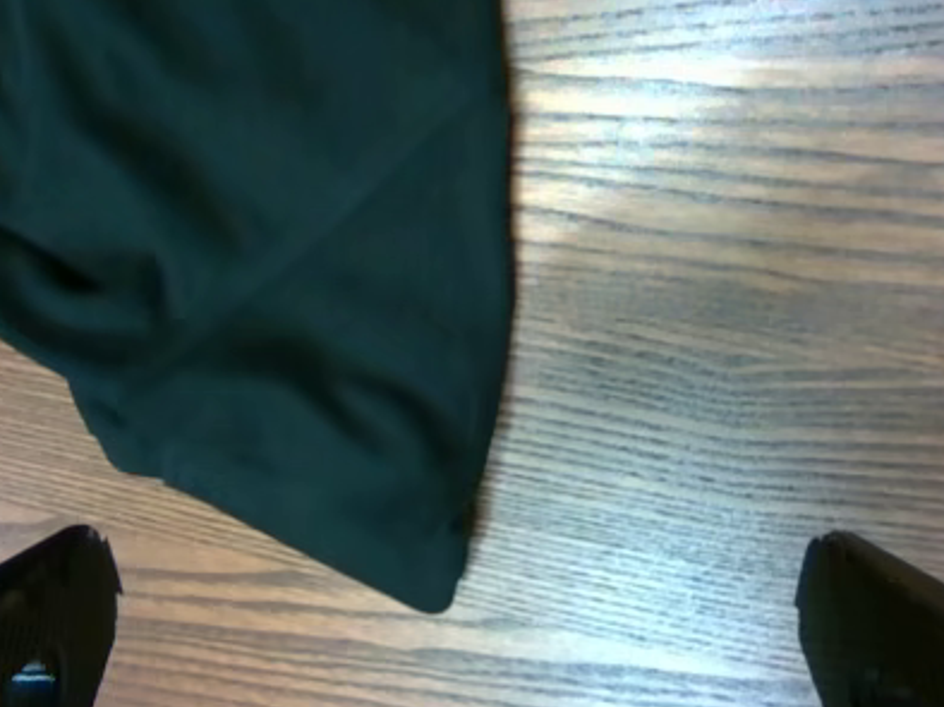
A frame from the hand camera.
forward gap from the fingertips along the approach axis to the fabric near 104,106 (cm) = 16.3
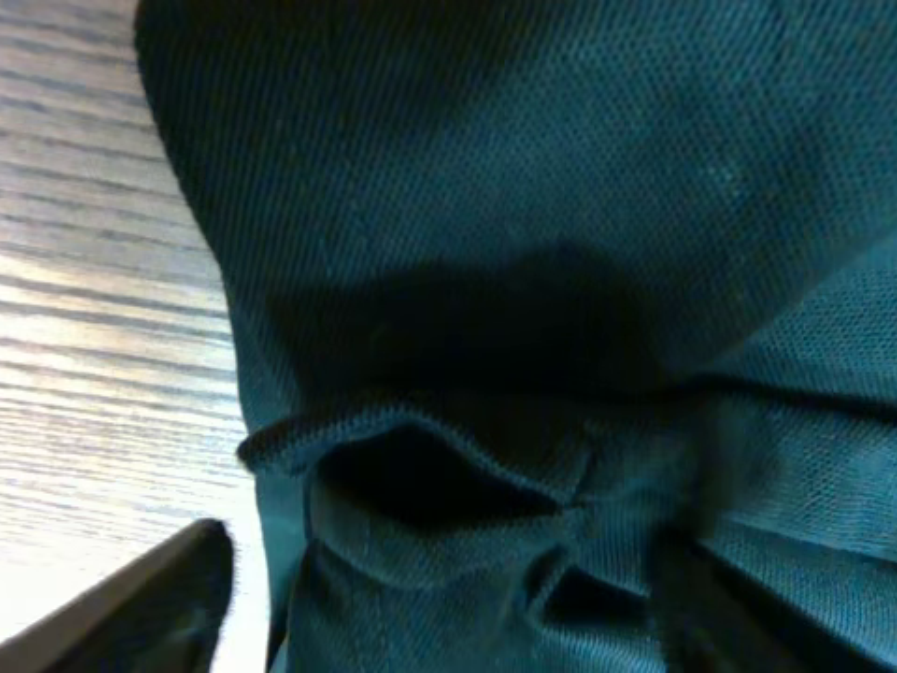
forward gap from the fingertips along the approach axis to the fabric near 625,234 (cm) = 1.1
